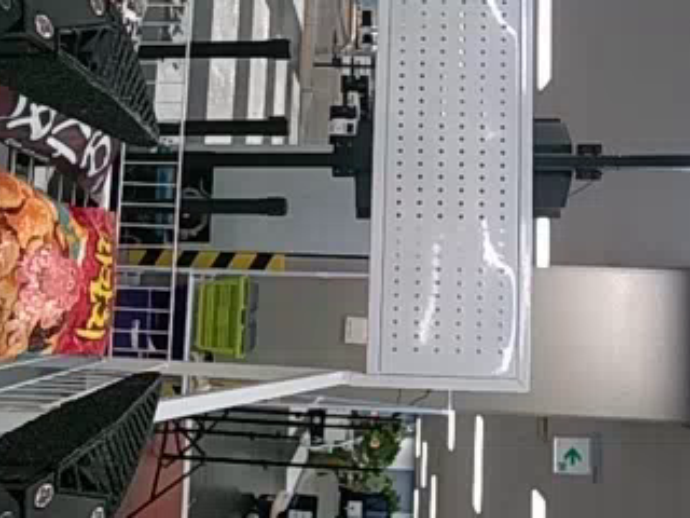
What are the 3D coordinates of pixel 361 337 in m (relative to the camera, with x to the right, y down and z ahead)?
(0.077, 0.374, 2.230)

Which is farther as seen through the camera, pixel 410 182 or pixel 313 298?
pixel 313 298

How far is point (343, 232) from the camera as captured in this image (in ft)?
7.54

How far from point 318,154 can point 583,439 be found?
2.64 meters

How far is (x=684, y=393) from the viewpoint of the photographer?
6.907 ft

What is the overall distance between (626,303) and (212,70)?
10.132 ft

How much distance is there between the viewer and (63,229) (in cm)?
43.9

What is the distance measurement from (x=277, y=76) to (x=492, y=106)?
5.17m

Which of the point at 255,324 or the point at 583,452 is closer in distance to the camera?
the point at 255,324

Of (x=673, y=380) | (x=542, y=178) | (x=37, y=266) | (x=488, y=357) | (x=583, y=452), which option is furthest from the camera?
(x=583, y=452)

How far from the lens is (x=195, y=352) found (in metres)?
2.00

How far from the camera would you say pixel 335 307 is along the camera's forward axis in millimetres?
2266

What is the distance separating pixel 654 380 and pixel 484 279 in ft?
6.74

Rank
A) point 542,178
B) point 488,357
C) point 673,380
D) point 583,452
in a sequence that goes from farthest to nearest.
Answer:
point 583,452, point 673,380, point 542,178, point 488,357

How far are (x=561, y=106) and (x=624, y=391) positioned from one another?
254.8 centimetres

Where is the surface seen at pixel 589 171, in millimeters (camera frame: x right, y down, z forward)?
(771, -275, 1468)

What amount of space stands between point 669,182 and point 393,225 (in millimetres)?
2460

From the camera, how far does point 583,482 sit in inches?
117.27

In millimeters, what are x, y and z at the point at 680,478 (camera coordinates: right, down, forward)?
(1577, 1030, 2191)

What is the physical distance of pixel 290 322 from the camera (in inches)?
89.88

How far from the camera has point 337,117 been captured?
9.78m

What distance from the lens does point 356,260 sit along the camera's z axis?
2.32m

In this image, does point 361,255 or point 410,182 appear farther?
point 361,255
